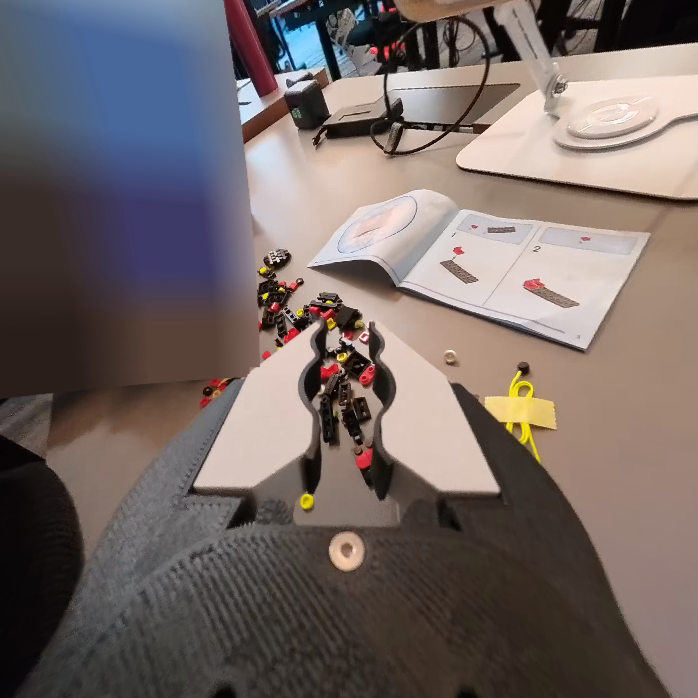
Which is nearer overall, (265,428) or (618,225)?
(265,428)

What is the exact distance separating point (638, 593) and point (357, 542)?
13.9 centimetres

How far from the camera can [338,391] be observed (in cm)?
21.2

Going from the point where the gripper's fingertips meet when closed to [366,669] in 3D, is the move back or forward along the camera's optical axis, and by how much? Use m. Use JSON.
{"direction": "back", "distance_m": 0.114}

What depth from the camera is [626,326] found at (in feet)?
0.552

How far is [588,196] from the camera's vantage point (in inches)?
9.17

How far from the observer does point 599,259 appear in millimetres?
196

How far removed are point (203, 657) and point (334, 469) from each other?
5.77 inches

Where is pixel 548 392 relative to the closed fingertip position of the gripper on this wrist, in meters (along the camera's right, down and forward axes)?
(0.111, 0.039, 0.011)

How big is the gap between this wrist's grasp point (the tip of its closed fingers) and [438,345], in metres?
0.083

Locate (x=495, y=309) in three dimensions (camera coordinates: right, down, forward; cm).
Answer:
(10.0, -2.7, 20.0)

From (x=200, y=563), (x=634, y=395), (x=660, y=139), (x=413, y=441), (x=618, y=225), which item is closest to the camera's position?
(x=200, y=563)

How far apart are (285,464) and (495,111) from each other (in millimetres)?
473

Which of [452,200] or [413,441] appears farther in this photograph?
[452,200]

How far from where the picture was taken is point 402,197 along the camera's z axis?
0.288 m

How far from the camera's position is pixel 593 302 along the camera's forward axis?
0.589 feet

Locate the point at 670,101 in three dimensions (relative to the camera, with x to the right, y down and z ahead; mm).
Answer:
(275, -211, 250)

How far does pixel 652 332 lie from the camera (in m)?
0.162

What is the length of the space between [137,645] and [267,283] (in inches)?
12.09

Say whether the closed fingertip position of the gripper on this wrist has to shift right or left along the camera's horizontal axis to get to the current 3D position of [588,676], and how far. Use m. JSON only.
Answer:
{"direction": "right", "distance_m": 0.031}

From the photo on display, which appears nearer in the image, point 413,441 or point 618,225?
point 413,441

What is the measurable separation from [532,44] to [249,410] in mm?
385

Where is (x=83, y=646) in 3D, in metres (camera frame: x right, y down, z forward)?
(-0.038, 0.043, 0.043)

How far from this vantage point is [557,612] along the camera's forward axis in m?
0.043

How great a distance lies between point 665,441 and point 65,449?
0.449 meters

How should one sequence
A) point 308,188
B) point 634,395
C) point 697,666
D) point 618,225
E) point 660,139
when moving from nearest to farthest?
point 697,666
point 634,395
point 618,225
point 660,139
point 308,188

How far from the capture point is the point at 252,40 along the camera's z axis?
694 mm
